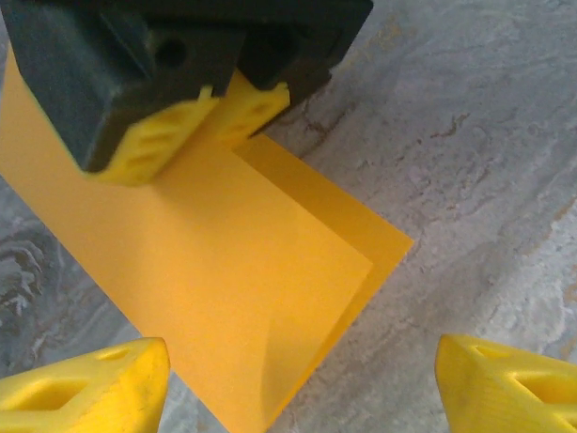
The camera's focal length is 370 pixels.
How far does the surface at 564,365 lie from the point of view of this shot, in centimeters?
about 7.0 cm
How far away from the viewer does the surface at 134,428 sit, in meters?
about 0.077 m
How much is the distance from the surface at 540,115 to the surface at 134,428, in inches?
about 6.2 in
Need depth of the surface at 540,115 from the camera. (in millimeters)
about 130 mm
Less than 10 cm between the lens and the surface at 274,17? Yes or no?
yes
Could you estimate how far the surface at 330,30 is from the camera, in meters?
about 0.081 m
